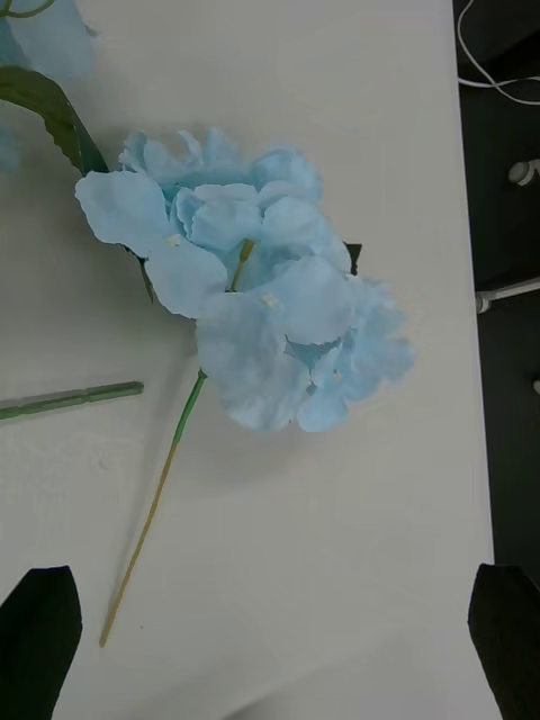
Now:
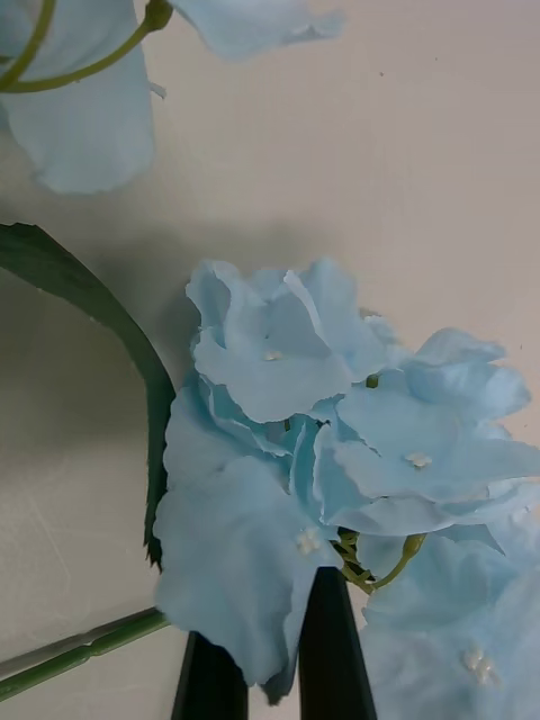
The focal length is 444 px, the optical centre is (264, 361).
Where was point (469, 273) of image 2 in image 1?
[358, 165]
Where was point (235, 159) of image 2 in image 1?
[164, 85]
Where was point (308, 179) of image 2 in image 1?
[216, 97]
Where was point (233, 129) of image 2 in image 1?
[161, 68]
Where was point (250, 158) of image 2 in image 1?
[174, 84]
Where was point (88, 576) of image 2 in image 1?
[84, 349]
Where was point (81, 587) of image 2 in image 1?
[80, 356]
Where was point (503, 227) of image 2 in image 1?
[385, 132]
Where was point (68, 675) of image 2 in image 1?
[74, 417]
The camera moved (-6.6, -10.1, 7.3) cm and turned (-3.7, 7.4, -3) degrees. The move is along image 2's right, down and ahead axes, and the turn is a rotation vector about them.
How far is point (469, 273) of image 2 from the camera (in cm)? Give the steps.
In image 1: (358, 165)
Lens distortion: small
With the camera's turn undone = (358, 165) rotated by (3.7, -7.4, 3) degrees = (312, 138)
Shift in x = 312 − 469 = -157 px
Pixels from centre = 312 − 264 = 48 px
Depth = (focal length × move right − pixels from centre × move ahead) ÷ shift = (444 × (-6.6) − 48 × 7.3) ÷ (-157) = (-2930.4 − 350.4) ÷ (-157) = -3280.8 ÷ (-157) = 20.9 cm
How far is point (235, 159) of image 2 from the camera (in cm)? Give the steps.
In image 1: (164, 85)
Lens distortion: small
With the camera's turn undone = (164, 85) rotated by (3.7, -7.4, 3) degrees = (112, 25)
Shift in y = 25 − 159 = -134 px
Pixels from centre = 25 − 361 = -336 px
Depth = (focal length × move down − pixels from centre × move ahead) ÷ shift = (444 × (-10.1) − (-336) × 7.3) ÷ (-134) = (-4484.4 − (-2452.8)) ÷ (-134) = -2031.6 ÷ (-134) = 15.2 cm
